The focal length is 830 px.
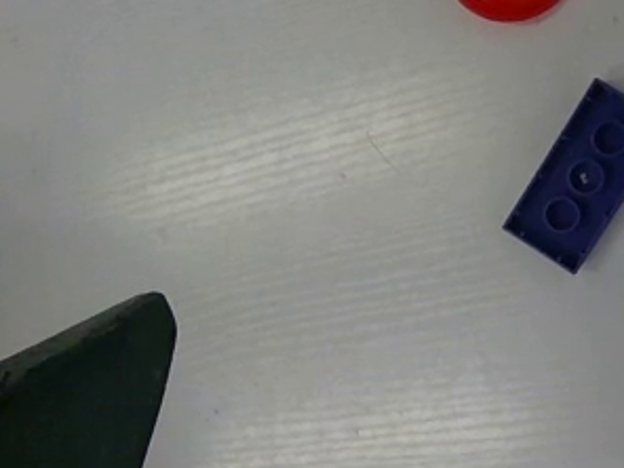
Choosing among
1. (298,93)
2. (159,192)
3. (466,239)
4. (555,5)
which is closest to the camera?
(555,5)

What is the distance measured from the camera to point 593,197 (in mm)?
288

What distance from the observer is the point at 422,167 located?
320mm

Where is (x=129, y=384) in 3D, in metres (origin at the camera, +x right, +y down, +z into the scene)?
(-0.029, 0.024, 0.138)

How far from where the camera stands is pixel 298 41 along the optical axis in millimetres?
336

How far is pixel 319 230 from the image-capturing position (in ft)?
1.115

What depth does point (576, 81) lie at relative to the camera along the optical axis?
11.58 inches

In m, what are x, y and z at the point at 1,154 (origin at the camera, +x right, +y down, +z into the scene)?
(-0.139, -0.036, 0.398)

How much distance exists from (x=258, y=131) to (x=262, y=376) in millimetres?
102

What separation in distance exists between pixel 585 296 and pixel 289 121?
13.6 cm

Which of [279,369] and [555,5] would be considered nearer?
[555,5]

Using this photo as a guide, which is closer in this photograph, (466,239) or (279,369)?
(466,239)

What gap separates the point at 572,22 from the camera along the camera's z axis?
293mm

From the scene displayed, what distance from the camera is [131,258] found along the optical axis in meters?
0.375

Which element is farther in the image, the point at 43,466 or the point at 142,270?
the point at 142,270

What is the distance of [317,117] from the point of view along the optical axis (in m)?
0.335

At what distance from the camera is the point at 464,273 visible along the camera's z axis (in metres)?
0.317

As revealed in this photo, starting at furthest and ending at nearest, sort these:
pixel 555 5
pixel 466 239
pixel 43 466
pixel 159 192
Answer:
1. pixel 159 192
2. pixel 466 239
3. pixel 555 5
4. pixel 43 466

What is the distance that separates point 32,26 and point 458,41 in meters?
0.194

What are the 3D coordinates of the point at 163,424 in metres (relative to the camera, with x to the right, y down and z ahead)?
(-0.064, 0.083, 0.377)

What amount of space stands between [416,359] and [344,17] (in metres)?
0.138

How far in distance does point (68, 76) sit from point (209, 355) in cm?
13.7

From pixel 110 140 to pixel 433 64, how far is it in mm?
147
